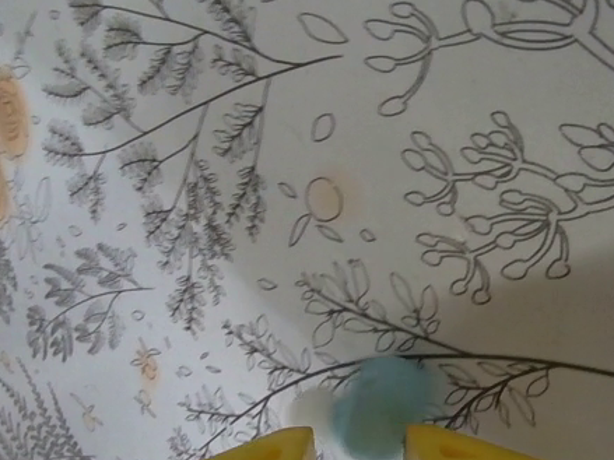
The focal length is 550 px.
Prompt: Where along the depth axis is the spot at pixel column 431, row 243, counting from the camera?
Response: roughly 9.2 centimeters

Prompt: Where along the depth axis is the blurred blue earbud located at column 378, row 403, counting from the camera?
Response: roughly 11.0 centimeters

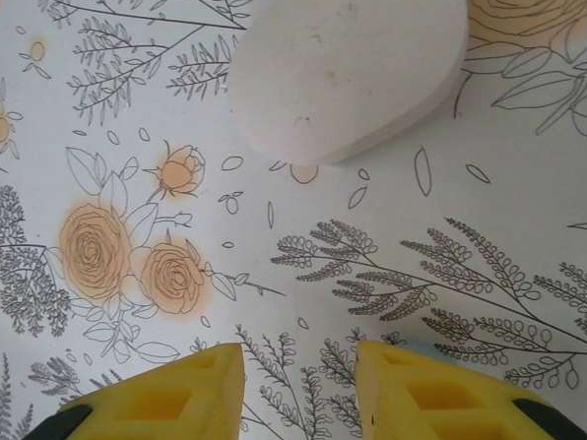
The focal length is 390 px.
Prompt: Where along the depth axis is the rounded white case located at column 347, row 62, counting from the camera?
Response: roughly 8.5 centimeters

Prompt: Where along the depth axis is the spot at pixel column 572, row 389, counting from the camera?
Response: roughly 9.5 centimeters

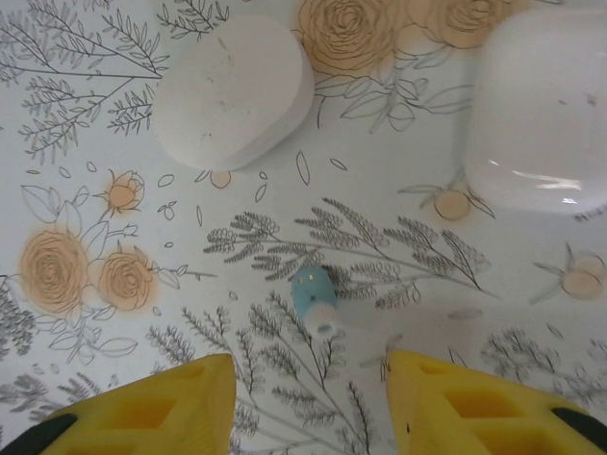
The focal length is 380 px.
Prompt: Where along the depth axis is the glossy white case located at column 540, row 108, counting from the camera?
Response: roughly 10.5 centimeters

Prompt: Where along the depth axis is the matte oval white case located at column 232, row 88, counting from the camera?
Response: roughly 12.4 centimeters

